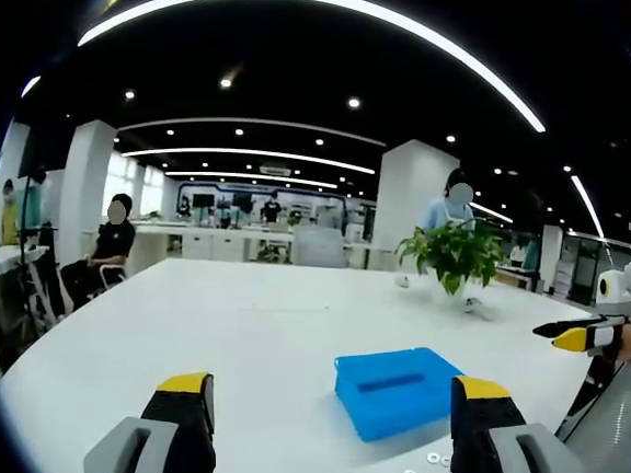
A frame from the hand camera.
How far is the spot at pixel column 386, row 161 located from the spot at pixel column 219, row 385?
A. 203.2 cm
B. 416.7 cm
B. 416.7 cm

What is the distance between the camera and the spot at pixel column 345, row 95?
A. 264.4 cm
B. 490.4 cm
A. 264.4 cm

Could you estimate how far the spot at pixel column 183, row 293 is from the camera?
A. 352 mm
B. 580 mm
B. 580 mm

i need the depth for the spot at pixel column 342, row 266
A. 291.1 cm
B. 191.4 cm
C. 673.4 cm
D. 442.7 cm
B. 191.4 cm

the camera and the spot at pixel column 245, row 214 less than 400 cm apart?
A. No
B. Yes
A. No

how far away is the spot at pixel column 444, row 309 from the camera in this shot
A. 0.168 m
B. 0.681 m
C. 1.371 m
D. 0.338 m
B. 0.681 m

